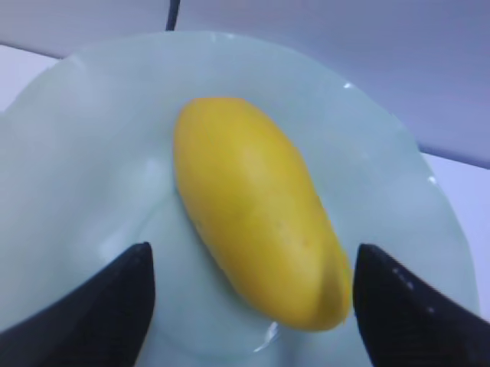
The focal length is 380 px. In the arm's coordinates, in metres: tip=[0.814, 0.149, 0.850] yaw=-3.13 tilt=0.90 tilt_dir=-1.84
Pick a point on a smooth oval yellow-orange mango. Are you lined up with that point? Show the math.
Smooth oval yellow-orange mango: pixel (281, 279)
Going straight down, the gripper lands at: (203, 299)
Gap right in the image: about 0.014 m
Gap up in the image: about 0.000 m
Image right, in the arm's axes = (cos(yaw), sin(yaw)) = (cos(-3.13), sin(-3.13)) = (-1.000, -0.012)
Image up, in the arm's axes = (-sin(yaw), cos(yaw)) = (0.012, -1.000)
Move = gap right * image right + gap up * image up = 0.014 * (-1.000, -0.012) + 0.000 * (0.012, -1.000) = (-0.014, 0.000) m
Goal = tip + move = (0.814, 0.149) + (-0.014, 0.000) = (0.800, 0.149) m
Distance to move = sqrt((-0.014)^2 + 0.000^2) = 0.014 m
Lined up (within 0.02 m)? 0.014 < 0.02, so yes
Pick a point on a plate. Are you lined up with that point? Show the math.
Plate: pixel (87, 187)
Going straight down, the gripper lands at: (203, 299)
Gap right in the image: about -0.058 m
Gap up in the image: about 0.039 m
Image right, in the arm's axes = (cos(yaw), sin(yaw)) = (cos(-3.13), sin(-3.13)) = (-1.000, -0.012)
Image up, in the arm's axes = (-sin(yaw), cos(yaw)) = (0.012, -1.000)
Move = gap right * image right + gap up * image up = -0.058 * (-1.000, -0.012) + 0.039 * (0.012, -1.000) = (0.058, -0.038) m
Goal = tip + move = (0.814, 0.149) + (0.058, -0.038) = (0.872, 0.111) m
Distance to move = sqrt(0.058^2 + (-0.038)^2) = 0.069 m
Lined up (within 0.02 m)? 0.069 >= 0.02, so no
